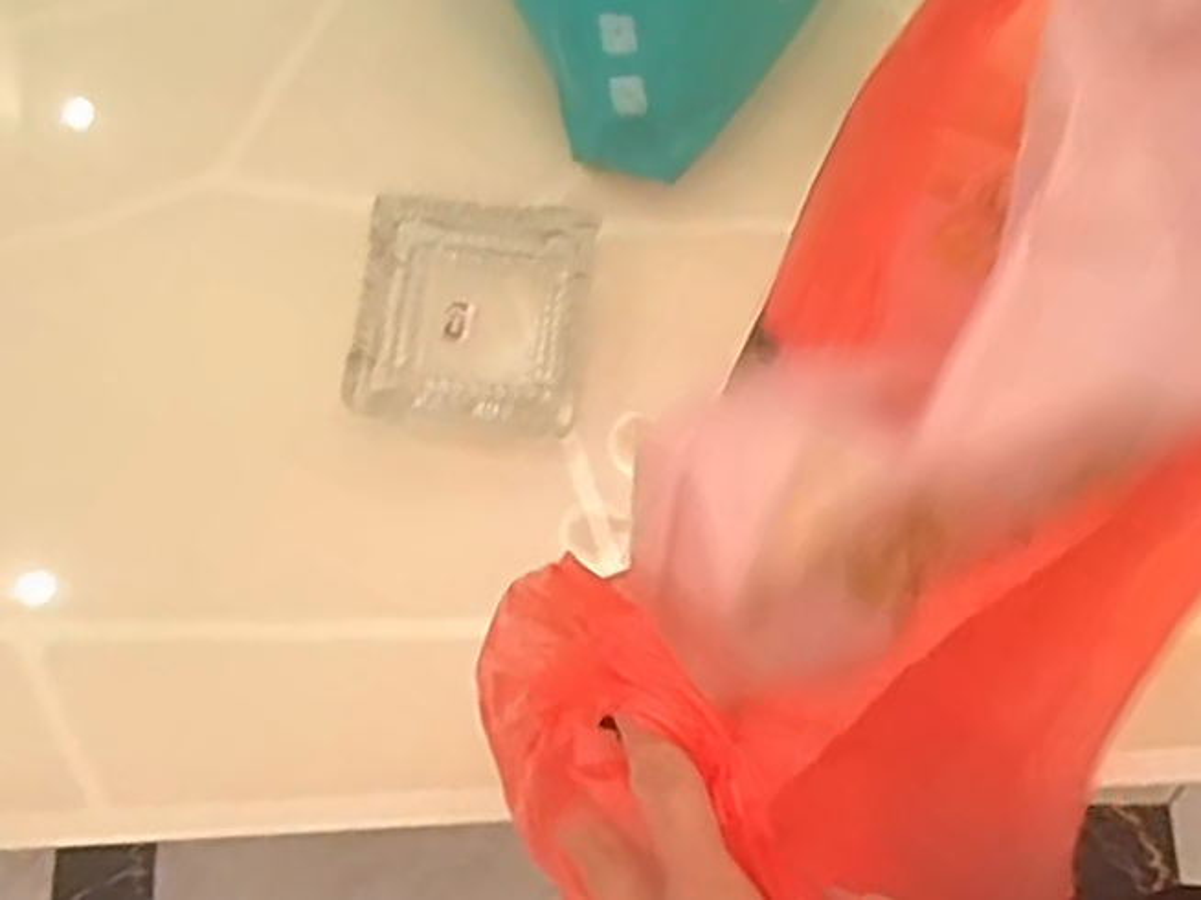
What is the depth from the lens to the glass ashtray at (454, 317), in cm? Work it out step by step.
Edge pixels: (478, 203), (448, 430)
Real size across the view ≈ 15.2 cm
Size in pixels = √((478 - 448)² + (430 - 203)²) = 229 px
Focal length ≈ 1180 px
Distance = focal length × real size / size in pixels = 1180 × 15.2 / 229 = 78.3 cm
